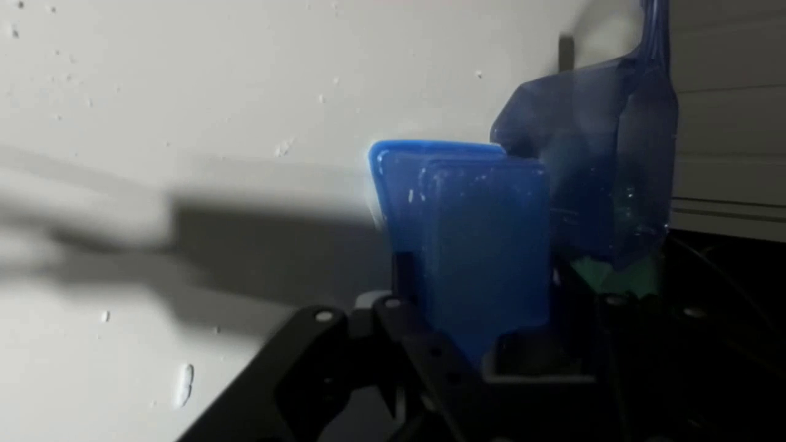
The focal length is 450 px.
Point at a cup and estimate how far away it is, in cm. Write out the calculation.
Pixel: (486, 240)
Endpoints: (394, 255), (549, 252)
Size in the image = sqrt((549 - 394)**2 + (255 - 252)**2) = 155 px
True size ~ 5.4 cm
Distance from the camera = focal length * true size / size in the image = 450 * 5.4 / 155 = 15.7 cm
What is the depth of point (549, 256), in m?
0.157
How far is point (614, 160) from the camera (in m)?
0.183
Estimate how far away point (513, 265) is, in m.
0.152
